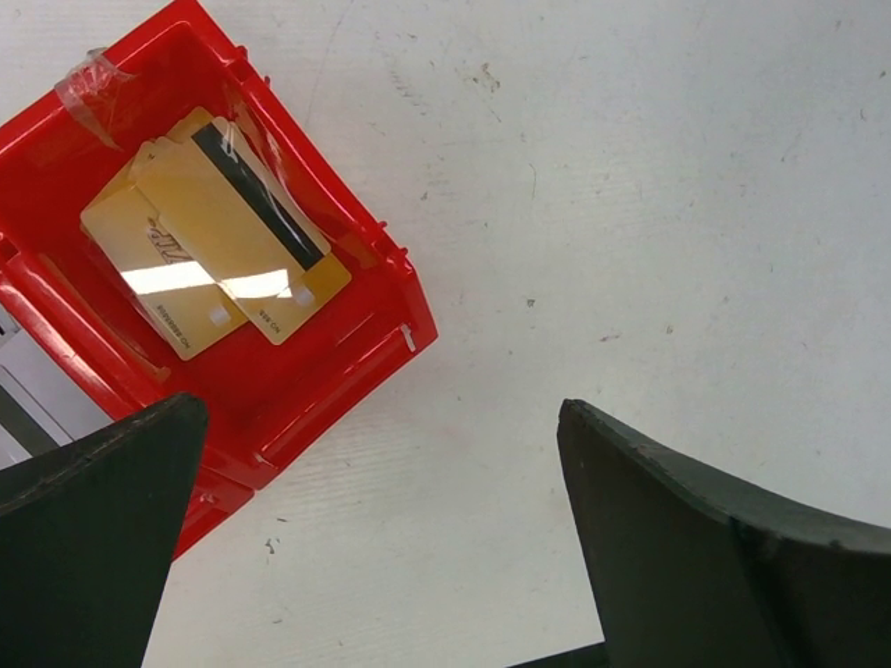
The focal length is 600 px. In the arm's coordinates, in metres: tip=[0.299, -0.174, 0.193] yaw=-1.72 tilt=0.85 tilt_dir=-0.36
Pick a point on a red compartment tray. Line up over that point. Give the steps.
Red compartment tray: at (361, 355)
Going straight down, the gripper lands at: (317, 352)
Error right in the image ~ 0.018 m
Error up in the image ~ 0.001 m
Image right, in the arm's axes = (cos(yaw), sin(yaw)) = (cos(-1.72), sin(-1.72)) = (-0.149, -0.989)
Image up, in the arm's axes = (-sin(yaw), cos(yaw)) = (0.989, -0.149)
Move = error right * image right + error up * image up = 0.018 * (-0.149, -0.989) + 0.001 * (0.989, -0.149) = (-0.002, -0.018) m
New position = tip + move = (0.299, -0.174) + (-0.002, -0.018) = (0.297, -0.192) m
Length of the move = sqrt((-0.002)**2 + (-0.018)**2) = 0.018 m
Already lined up (within 0.02 m)? 0.018 < 0.02, so yes
